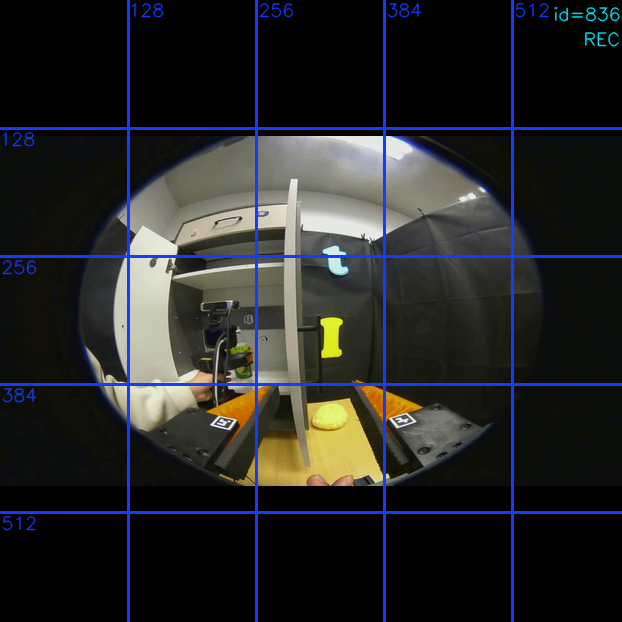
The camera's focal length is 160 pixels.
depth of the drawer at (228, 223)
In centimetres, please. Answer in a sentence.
It's roughly 42.4 cm from the lens.
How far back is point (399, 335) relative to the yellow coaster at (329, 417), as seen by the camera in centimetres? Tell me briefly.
Looks like 34.4 cm.
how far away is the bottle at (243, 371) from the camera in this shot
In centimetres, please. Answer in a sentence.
That's 41.3 cm.
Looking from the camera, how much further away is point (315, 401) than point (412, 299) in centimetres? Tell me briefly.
20.4 cm more distance.
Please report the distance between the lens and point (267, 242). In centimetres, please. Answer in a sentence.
The camera is 56.0 cm from point (267, 242).
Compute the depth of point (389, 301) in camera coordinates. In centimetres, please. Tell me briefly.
Somewhere near 102.1 cm.
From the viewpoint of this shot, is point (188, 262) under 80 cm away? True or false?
true
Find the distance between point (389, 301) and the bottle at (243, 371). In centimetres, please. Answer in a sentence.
They're about 102.3 cm apart.
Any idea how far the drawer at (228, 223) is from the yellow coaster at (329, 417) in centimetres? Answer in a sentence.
That's roughly 100.6 cm.
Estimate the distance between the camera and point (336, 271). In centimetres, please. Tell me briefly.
112.9 cm from the camera.
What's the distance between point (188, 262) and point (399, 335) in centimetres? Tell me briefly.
About 128.1 cm apart.
